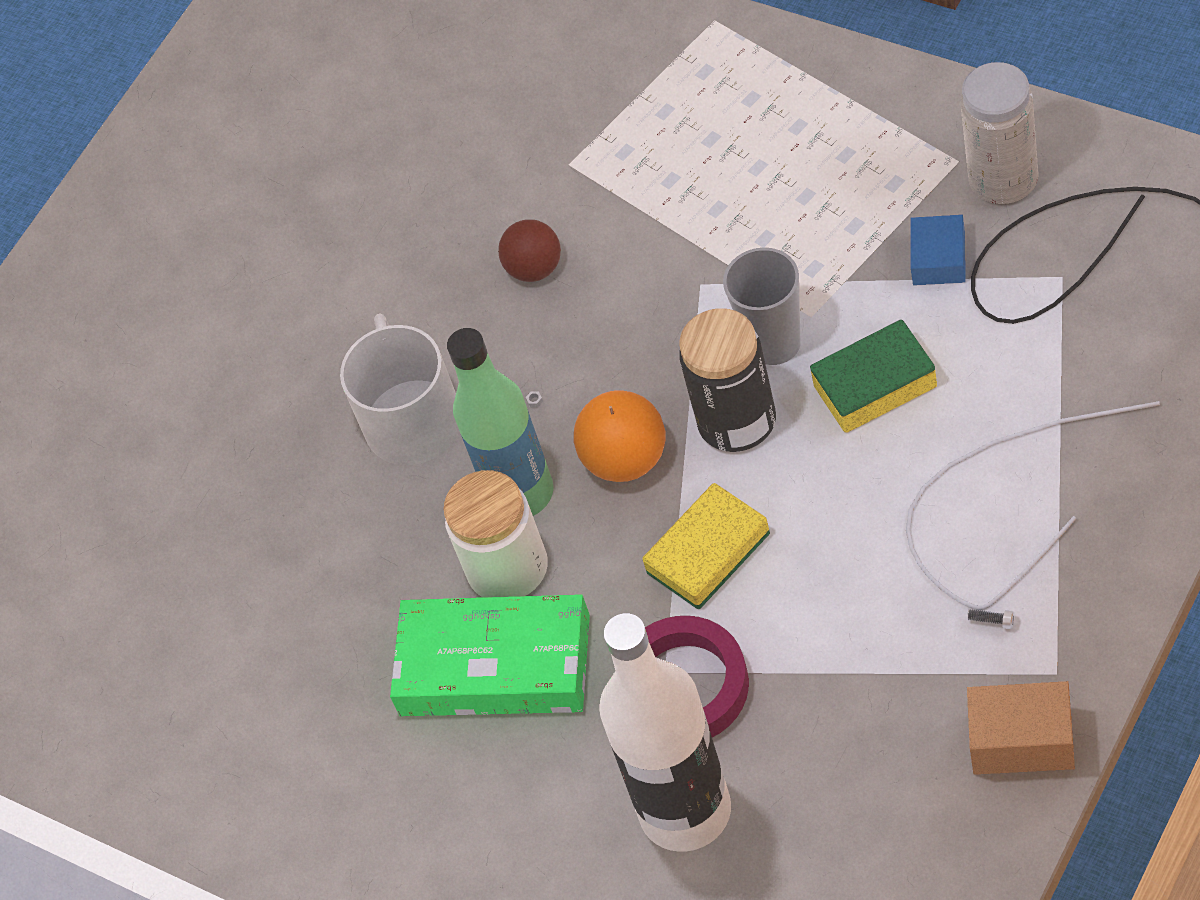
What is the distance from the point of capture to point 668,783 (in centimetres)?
225.9

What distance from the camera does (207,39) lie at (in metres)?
2.916

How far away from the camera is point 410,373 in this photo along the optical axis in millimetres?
2639

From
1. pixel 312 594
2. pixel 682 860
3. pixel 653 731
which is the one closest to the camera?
pixel 653 731

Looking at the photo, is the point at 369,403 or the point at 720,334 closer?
the point at 720,334

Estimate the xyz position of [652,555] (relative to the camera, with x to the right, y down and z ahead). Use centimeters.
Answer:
(4.4, 8.9, 248.3)

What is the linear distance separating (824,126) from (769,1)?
1.340 m

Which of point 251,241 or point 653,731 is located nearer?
point 653,731

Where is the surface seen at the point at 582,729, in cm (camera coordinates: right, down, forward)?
(-1.4, 23.1, 243.8)

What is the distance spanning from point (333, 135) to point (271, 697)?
0.603m

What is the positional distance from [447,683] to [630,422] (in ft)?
0.895

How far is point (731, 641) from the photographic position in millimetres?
2429

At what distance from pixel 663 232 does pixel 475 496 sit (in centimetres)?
38.1

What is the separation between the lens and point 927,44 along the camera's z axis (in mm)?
3942

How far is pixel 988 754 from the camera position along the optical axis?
232.4cm

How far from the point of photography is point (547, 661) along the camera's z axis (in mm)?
2435

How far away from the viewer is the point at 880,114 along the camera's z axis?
2.724 meters
